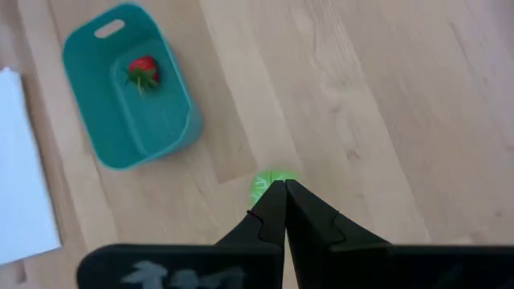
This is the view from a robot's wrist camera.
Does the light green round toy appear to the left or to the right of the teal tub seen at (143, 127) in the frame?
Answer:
right
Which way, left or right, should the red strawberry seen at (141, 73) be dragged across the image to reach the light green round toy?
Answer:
right
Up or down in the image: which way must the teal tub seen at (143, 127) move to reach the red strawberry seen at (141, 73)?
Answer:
up
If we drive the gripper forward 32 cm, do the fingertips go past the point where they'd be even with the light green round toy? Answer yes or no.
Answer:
yes
